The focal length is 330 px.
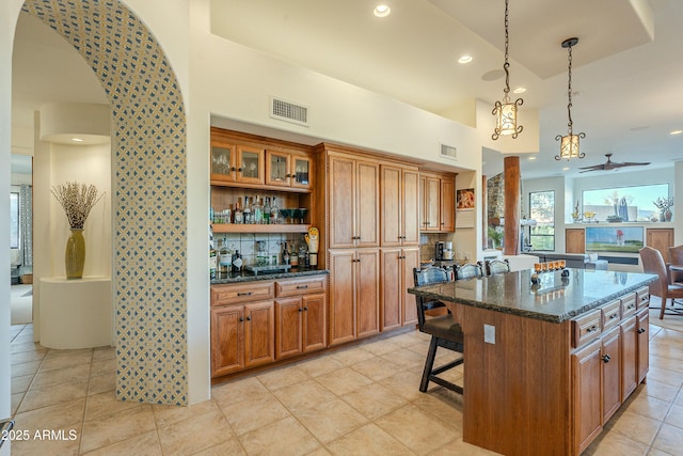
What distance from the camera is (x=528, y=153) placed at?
215 inches

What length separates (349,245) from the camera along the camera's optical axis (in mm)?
3750

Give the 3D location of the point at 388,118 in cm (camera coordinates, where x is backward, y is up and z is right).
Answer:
(-396, 131, 57)

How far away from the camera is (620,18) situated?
2.46 metres

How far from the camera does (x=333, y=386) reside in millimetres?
2885

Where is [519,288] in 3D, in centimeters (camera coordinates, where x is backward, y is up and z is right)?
(-238, -44, 127)

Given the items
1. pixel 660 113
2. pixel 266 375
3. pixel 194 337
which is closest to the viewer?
pixel 194 337

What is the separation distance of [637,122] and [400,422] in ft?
22.1

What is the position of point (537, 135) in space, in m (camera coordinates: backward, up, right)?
(-5.35, 1.49, 3.15)

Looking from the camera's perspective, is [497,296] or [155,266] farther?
[155,266]

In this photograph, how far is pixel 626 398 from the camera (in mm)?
2582

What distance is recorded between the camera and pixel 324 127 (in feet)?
11.1

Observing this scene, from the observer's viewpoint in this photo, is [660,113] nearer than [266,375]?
No

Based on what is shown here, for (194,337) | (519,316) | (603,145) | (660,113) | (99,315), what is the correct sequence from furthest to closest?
(603,145)
(660,113)
(99,315)
(194,337)
(519,316)

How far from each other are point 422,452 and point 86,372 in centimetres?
316

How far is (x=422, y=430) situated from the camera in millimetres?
2236

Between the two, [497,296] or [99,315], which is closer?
[497,296]

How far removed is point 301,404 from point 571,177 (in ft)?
38.9

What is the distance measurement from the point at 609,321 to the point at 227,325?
2.82 m

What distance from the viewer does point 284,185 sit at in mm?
3494

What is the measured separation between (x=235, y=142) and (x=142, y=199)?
99cm

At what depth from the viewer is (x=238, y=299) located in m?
2.94

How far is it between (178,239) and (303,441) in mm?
1685
